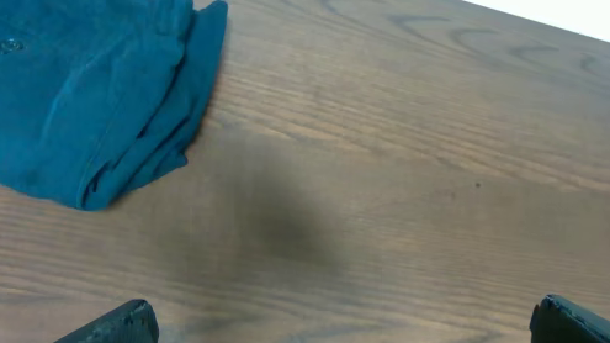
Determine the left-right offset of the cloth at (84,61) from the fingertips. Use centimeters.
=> left 23.9 centimeters
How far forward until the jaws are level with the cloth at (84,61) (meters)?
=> ~0.303 meters
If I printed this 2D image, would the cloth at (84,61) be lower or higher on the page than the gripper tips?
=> higher
